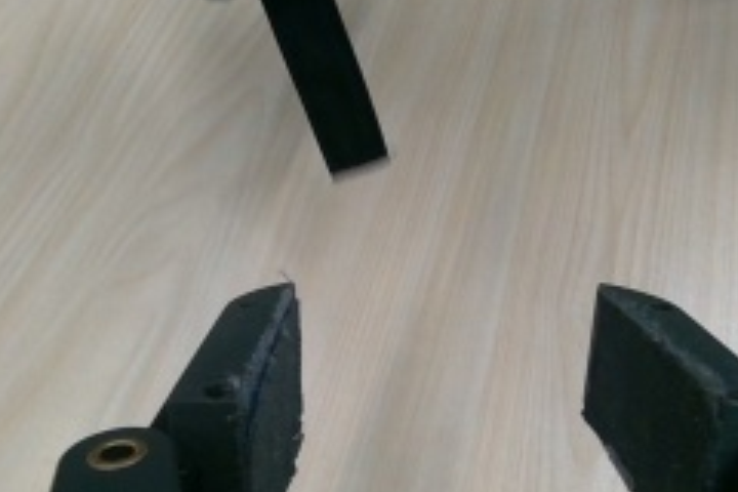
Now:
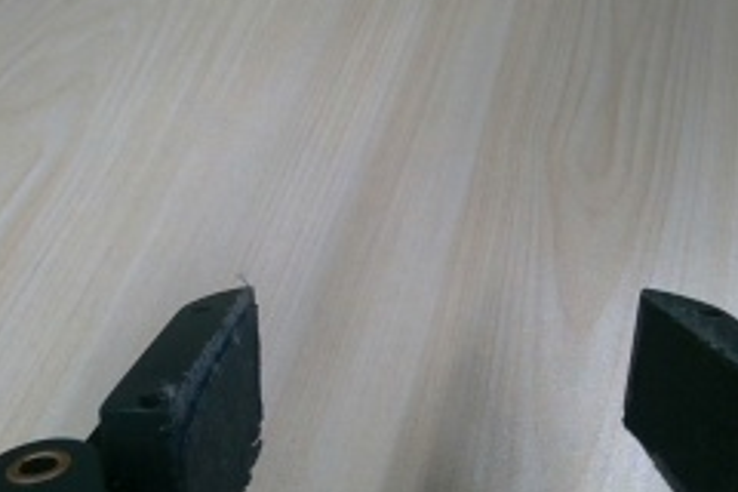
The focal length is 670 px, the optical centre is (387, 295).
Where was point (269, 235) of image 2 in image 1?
[332, 385]
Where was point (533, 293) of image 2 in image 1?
[539, 432]
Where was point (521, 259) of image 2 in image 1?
[529, 403]
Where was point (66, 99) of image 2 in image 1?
[167, 268]
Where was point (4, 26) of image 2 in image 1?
[113, 202]
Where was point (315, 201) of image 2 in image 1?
[367, 355]
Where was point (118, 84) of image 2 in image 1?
[207, 254]
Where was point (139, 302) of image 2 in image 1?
hidden
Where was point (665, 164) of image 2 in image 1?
hidden
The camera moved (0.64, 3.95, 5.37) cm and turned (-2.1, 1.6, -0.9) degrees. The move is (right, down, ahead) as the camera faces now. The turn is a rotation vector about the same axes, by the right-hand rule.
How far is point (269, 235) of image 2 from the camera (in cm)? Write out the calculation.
In image 1: (332, 385)
Lens distortion: small
With the camera's turn undone = (332, 385) rotated by (2.1, -1.6, 0.9) degrees = (312, 359)
Parallax in y = 359 − 235 = 124 px
Pixels from centre = 359 − 295 = 64 px
Depth = (focal length × move down − pixels from centre × move ahead) / parallax = (670 × 3.95 − 64 × 5.37) / 124 = (2646.5 − 343.68) / 124 = 2302.82 / 124 = 18.6 cm
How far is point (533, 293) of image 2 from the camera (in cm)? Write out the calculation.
In image 1: (539, 432)
Lens distortion: small
With the camera's turn undone = (539, 432) rotated by (2.1, -1.6, 0.9) degrees = (517, 408)
Parallax in y = 408 − 293 = 115 px
Pixels from centre = 408 − 295 = 113 px
Depth = (focal length × move down − pixels from centre × move ahead) / parallax = (670 × 3.95 − 113 × 5.37) / 115 = (2646.5 − 606.81) / 115 = 2039.69 / 115 = 17.7 cm
